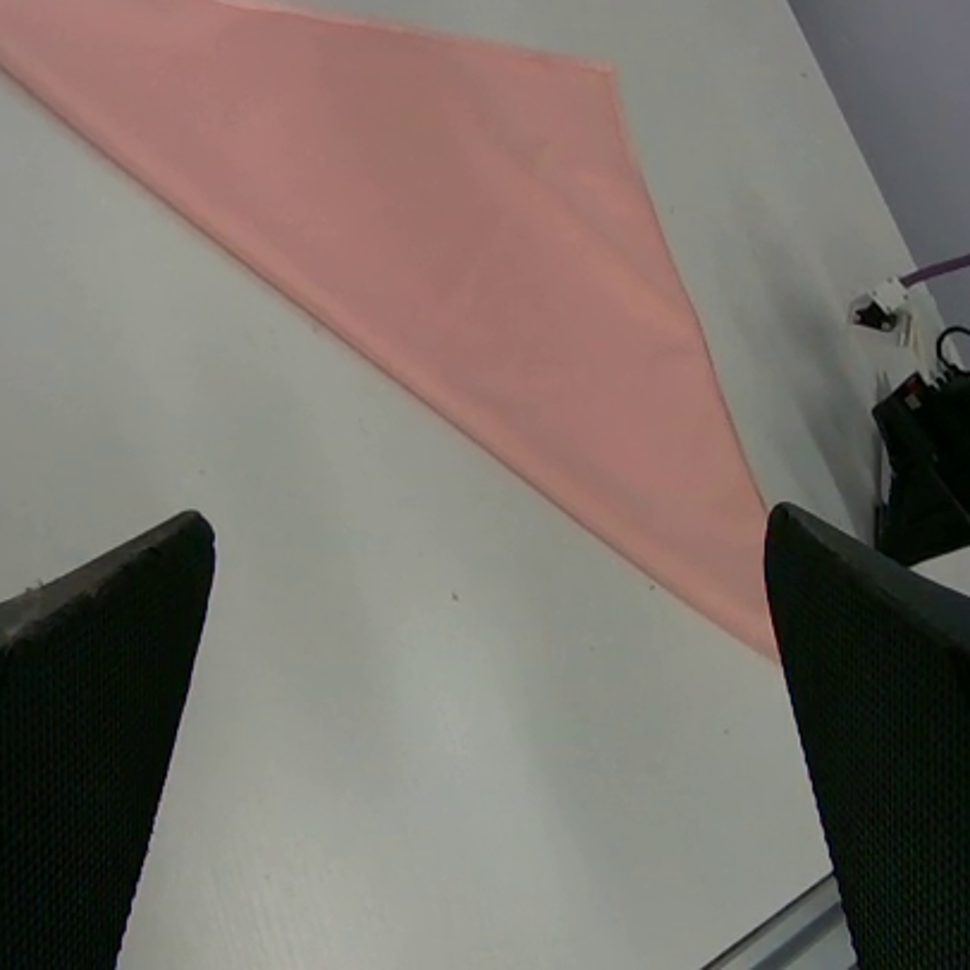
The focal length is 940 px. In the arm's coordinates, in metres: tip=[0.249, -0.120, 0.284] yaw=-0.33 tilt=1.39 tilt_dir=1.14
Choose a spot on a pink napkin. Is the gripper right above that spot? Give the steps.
Pink napkin: pixel (436, 192)
Going straight down, the gripper lands at: (127, 736)
Offset right in the image ≈ 0.121 m
Offset up in the image ≈ 0.315 m
Image right, in the arm's axes = (cos(yaw), sin(yaw)) = (cos(-0.33), sin(-0.33)) = (0.946, -0.324)
Image up, in the arm's axes = (-sin(yaw), cos(yaw)) = (0.324, 0.946)
Move = offset right · image right + offset up · image up = 0.121 · (0.946, -0.324) + 0.315 · (0.324, 0.946) = (0.217, 0.259) m
New position = tip + move = (0.249, -0.120) + (0.217, 0.259) = (0.466, 0.139) m
Length of the move = √(0.217² + 0.259²) = 0.338 m
Lined up (within 0.02 m)? 0.338 ≥ 0.02, so no
